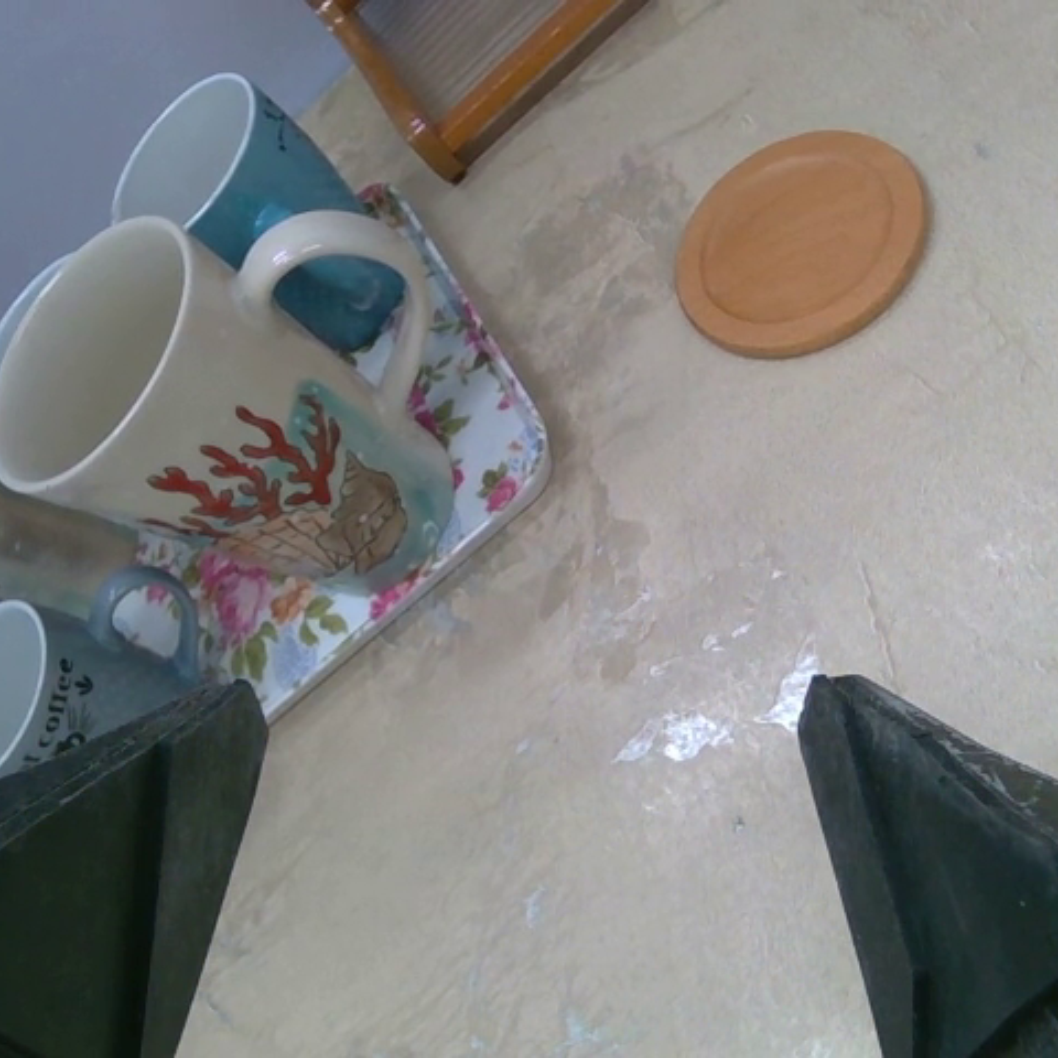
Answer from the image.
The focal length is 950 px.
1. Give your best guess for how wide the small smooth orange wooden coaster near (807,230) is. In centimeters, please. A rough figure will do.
~9 centimeters
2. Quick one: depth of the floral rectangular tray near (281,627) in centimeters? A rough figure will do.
~40 centimeters
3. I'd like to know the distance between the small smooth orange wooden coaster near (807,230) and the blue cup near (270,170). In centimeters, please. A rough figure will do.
~20 centimeters
